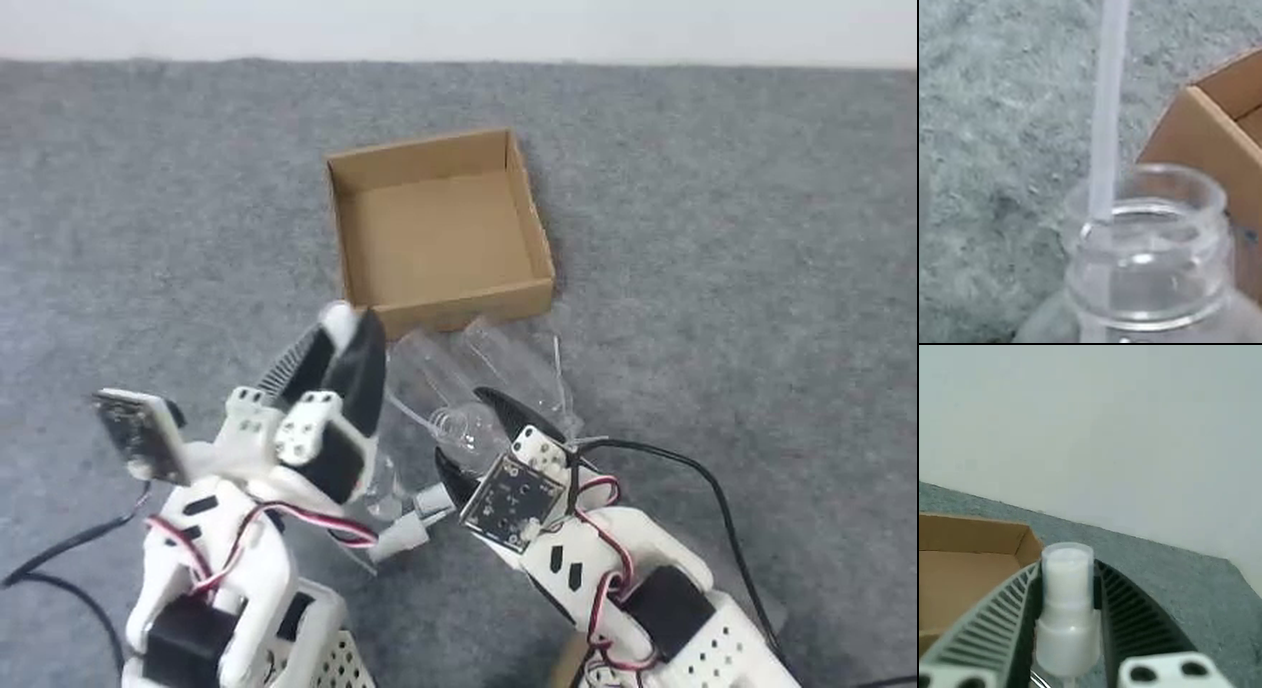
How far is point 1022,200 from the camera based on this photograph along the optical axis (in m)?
0.25

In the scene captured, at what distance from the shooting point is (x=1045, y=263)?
0.24 meters

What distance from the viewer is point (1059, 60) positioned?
0.959 ft

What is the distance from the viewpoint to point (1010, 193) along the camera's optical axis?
250mm

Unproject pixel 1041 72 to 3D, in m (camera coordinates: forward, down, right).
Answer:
(0.286, -0.036, -0.017)

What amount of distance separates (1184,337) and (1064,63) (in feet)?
0.66

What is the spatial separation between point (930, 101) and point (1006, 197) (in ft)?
0.14

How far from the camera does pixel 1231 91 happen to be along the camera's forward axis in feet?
0.90

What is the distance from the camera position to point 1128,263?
0.335 feet

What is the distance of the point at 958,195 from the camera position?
24.3 centimetres

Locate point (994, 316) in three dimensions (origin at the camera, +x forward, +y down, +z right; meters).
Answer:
(0.223, 0.041, -0.027)

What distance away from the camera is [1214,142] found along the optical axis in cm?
23.1

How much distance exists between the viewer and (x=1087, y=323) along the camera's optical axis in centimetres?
10.3

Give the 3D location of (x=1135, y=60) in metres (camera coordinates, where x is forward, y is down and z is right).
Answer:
(0.307, -0.043, 0.018)

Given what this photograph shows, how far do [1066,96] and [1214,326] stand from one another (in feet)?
0.61

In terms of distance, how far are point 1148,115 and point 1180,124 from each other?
5.3 centimetres
